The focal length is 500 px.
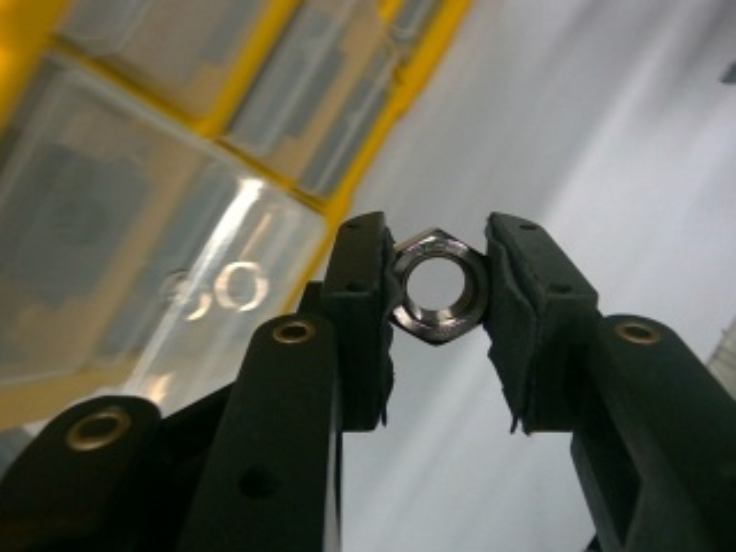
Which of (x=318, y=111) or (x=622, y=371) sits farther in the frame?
(x=318, y=111)

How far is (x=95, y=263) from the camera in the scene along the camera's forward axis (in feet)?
0.669

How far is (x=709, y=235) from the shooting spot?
0.362 metres

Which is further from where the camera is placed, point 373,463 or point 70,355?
point 373,463

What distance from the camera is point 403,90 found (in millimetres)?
398

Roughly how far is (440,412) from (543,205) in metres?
0.186

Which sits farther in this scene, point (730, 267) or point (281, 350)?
point (730, 267)

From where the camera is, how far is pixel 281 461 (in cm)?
5.5

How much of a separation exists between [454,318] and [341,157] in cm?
28.3

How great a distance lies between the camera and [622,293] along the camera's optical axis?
0.373 m

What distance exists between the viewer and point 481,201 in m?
0.402

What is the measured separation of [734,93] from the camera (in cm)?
36.6

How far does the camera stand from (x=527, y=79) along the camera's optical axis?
40.2cm

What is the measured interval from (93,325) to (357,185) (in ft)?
0.795

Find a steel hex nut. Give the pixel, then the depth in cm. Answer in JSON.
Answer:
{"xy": [438, 288], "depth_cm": 40.4}

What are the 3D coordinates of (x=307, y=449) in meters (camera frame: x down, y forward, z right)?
(0.019, 0.056, -0.007)

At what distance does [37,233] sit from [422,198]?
292 millimetres

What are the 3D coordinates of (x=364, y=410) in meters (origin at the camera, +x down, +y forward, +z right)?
(0.024, 0.091, -0.001)
